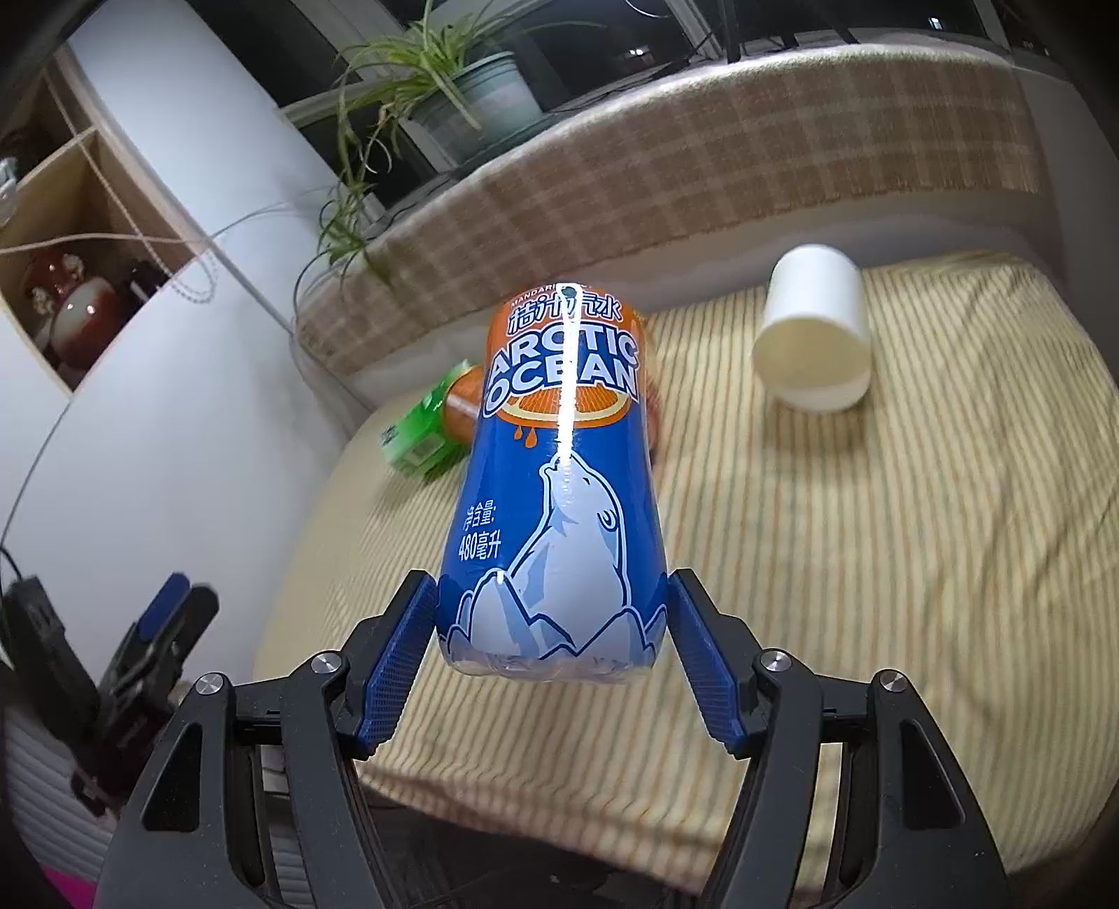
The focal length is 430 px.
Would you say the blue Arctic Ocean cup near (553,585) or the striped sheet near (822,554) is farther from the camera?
the striped sheet

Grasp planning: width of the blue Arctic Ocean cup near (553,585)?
approximately 2.0 inches

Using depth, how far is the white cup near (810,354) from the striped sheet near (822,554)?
approximately 4.2 inches

